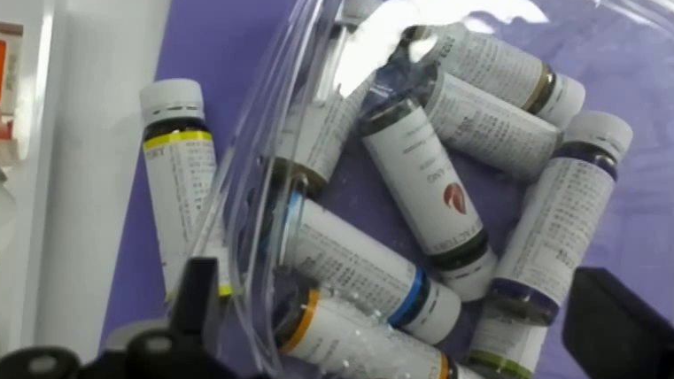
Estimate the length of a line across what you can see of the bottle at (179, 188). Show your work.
True size: about 2.1 cm
Edges: (149, 194), (212, 183)
Size in the image = sqrt((212 - 149)^2 + (194 - 183)^2) = 64 px
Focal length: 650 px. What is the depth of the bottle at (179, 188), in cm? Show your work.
Depth = focal length * true size / size in the image = 650 * 2.1 / 64 = 21.3 cm
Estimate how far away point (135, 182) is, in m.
0.23
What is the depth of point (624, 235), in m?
0.28
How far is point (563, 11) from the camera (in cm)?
28.2
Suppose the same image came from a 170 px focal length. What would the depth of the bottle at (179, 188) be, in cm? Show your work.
Depth = focal length * true size / size in the image = 170 * 2.1 / 64 = 5.6 cm
